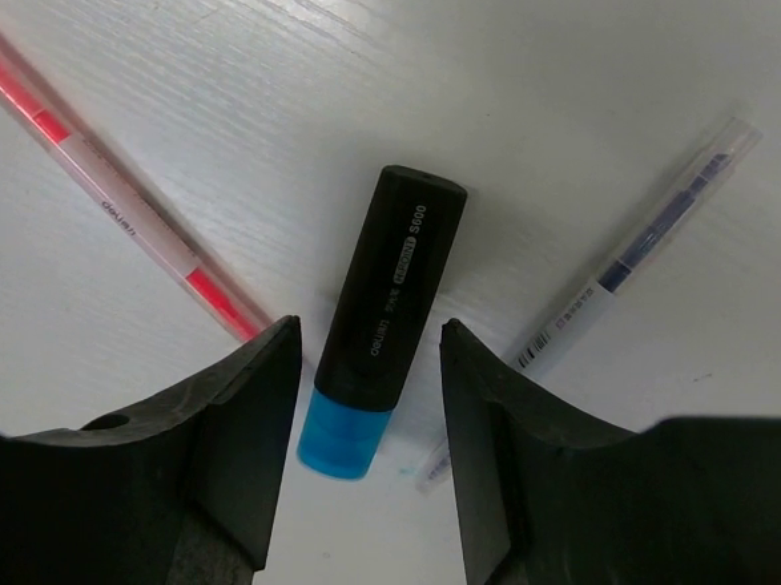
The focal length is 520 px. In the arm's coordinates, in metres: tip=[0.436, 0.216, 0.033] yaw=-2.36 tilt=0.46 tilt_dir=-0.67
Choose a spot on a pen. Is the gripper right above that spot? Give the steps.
Pen: pixel (3, 79)
Where the gripper would land: (369, 328)
Error right in the image ≈ -0.097 m
Error up in the image ≈ 0.067 m
Image right, in the arm's axes = (cos(yaw), sin(yaw)) = (cos(-2.36), sin(-2.36)) = (-0.710, -0.704)
Image up, in the arm's axes = (-sin(yaw), cos(yaw)) = (0.704, -0.710)
Move = error right · image right + error up · image up = -0.097 · (-0.710, -0.704) + 0.067 · (0.704, -0.710) = (0.116, 0.021) m
Target = tip + move = (0.436, 0.216) + (0.116, 0.021) = (0.552, 0.237) m
Length of the move = √(0.116² + 0.021²) = 0.118 m
Lined up (within 0.02 m)? 0.118 ≥ 0.02, so no
